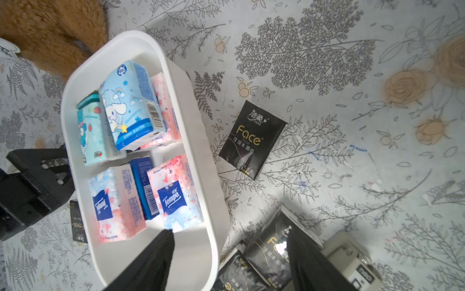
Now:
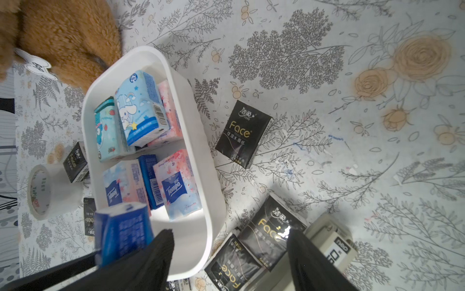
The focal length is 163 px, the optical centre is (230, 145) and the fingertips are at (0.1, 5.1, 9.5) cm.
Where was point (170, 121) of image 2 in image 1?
[167, 122]
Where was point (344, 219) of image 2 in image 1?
[363, 239]
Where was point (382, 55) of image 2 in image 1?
[421, 54]
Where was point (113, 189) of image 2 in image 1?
[101, 199]
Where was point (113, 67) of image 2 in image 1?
[96, 54]
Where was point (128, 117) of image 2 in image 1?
[116, 118]
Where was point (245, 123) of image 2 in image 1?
[255, 128]
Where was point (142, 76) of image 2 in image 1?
[132, 68]
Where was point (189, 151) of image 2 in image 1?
[188, 157]
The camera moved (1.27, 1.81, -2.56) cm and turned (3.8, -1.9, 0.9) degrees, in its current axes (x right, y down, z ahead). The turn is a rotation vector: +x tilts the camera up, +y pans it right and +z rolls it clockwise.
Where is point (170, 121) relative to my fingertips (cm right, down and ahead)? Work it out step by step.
In image 1: (167, 122)
Lens distortion: small
Without the rotation = (167, 122) rotated by (-3.8, 1.9, -0.9) degrees = (173, 134)
Parallax in y = 134 - 121 = 13 px
Pixels from centre = 134 - 145 = -11 px
Depth = (focal length * move down - pixels from centre * move ahead) / parallax = (163 * 1.81 - (-11) * (-2.56)) / 13 = (295.03 - 28.16) / 13 = 266.87 / 13 = 20.5 cm
Right of the camera ~ -7.5 cm
Down from the camera ~ -2.8 cm
Offset = (right, down, depth) - fingertips = (-7.5, -2.8, 20.5) - (0.1, 5.1, 9.5) = (-7.6, -7.9, 11.0) cm
Is that point where the fingertips would close? no
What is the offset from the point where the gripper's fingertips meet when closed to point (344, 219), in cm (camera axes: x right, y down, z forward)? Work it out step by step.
In image 1: (363, 239)
Lens distortion: small
Without the rotation = (363, 239) rotated by (-3.8, 1.9, -0.9) degrees = (380, 255)
Parallax in x = 380 - 344 = 36 px
Pixels from centre = 380 - 230 = 150 px
Depth = (focal length * move right - pixels from centre * move ahead) / parallax = (163 * 1.27 - 150 * (-2.56)) / 36 = (207.01 - (-384)) / 36 = 591.01 / 36 = 16.4 cm
Right of the camera ~ 11.6 cm
Down from the camera ~ 7.0 cm
Offset = (right, down, depth) - fingertips = (11.6, 7.0, 16.4) - (0.1, 5.1, 9.5) = (11.5, 1.9, 6.9) cm
Is that point where the fingertips would close? no
